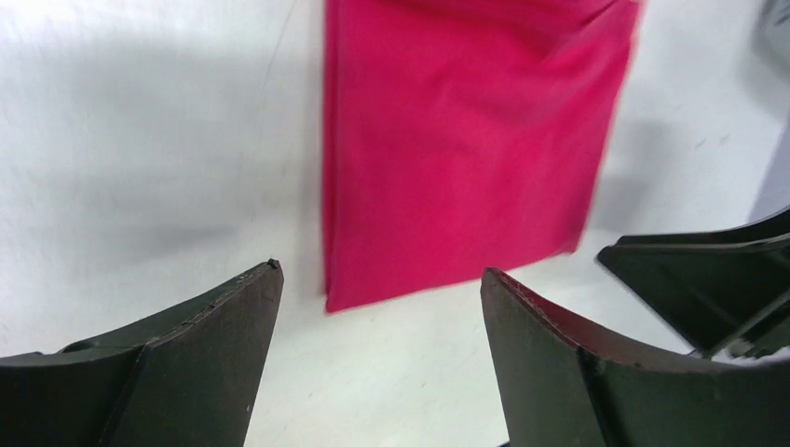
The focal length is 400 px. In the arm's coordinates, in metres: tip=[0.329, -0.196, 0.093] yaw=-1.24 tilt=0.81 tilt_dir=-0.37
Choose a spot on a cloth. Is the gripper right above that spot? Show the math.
Cloth: at (472, 84)
Going straight down, the gripper lands at: (302, 224)
Offset right in the image ≈ 0.099 m
Offset up in the image ≈ 0.072 m
Image right, in the arm's axes = (cos(yaw), sin(yaw)) = (cos(-1.24), sin(-1.24)) = (0.325, -0.946)
Image up, in the arm's axes = (-sin(yaw), cos(yaw)) = (0.946, 0.325)
Move = offset right × image right + offset up × image up = 0.099 × (0.325, -0.946) + 0.072 × (0.946, 0.325) = (0.100, -0.070) m
Target = tip + move = (0.329, -0.196) + (0.100, -0.070) = (0.429, -0.266) m
Distance to move = √(0.100² + (-0.070)²) = 0.122 m
Lined up (within 0.02 m)? 0.122 ≥ 0.02, so no
